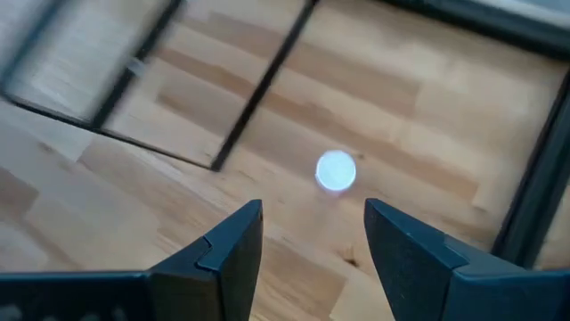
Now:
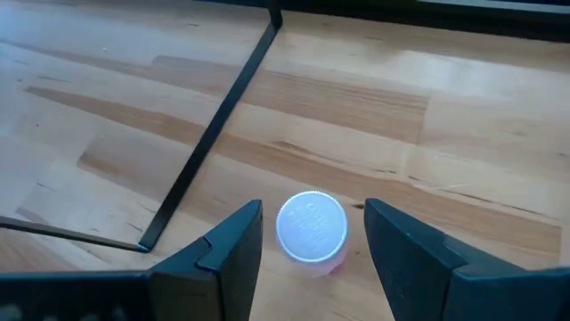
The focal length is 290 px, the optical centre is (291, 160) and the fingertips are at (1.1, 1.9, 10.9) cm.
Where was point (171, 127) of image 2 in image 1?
[228, 80]
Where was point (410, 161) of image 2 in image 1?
[401, 130]
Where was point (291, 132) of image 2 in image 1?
[320, 97]
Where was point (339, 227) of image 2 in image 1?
[351, 172]
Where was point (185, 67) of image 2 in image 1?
[236, 27]
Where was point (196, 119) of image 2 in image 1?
[246, 75]
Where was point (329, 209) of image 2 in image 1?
[346, 160]
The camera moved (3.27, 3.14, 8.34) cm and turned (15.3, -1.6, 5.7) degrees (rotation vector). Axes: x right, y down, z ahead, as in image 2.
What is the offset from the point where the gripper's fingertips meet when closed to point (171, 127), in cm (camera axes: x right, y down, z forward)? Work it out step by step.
Match in image 1: (228, 80)
Lens distortion: small
Without the rotation = (228, 80) rotated by (-15.3, 1.6, -5.7) degrees = (235, 165)
Parallax in x = 235 − 171 = 64 px
Pixels from centre = 235 − 291 = -56 px
Depth = (focal length × move right − pixels from centre × move ahead) ÷ parallax = (290 × 3.27 − (-56) × 8.34) ÷ 64 = (948.3 − (-467.04)) ÷ 64 = 1415.34 ÷ 64 = 22.1 cm
Right of the camera = (x − centre x) × depth ÷ focal length = (171 − 291) × 22.1 ÷ 290 = -9.1 cm
Down from the camera = (y − centre y) × depth ÷ focal length = (127 − 160) × 22.1 ÷ 290 = -2.5 cm
From the fingertips = (right, down, depth) − fingertips = (-9.1, -2.5, 22.1) − (1.1, 1.9, 10.9) = (-10.2, -4.4, 11.2) cm
Would closing now pinch that exact spot? no
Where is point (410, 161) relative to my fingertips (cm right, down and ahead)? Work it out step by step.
Match in image 1: (401, 130)
Lens distortion: small
Without the rotation = (401, 130) rotated by (-15.3, 1.6, -5.7) degrees = (411, 197)
Parallax in y = 197 − 161 = 36 px
Pixels from centre = 197 − 160 = 37 px
Depth = (focal length × move down − pixels from centre × move ahead) ÷ parallax = (290 × 3.14 − 37 × 8.34) ÷ 36 = (910.6 − 308.58) ÷ 36 = 602.02 ÷ 36 = 16.7 cm
Right of the camera = (x − centre x) × depth ÷ focal length = (410 − 291) × 16.7 ÷ 290 = 6.9 cm
Down from the camera = (y − centre y) × depth ÷ focal length = (161 − 160) × 16.7 ÷ 290 = 0.1 cm
From the fingertips = (right, down, depth) − fingertips = (6.9, 0.1, 16.7) − (1.1, 1.9, 10.9) = (5.8, -1.8, 5.8) cm
Would closing now pinch that exact spot? no
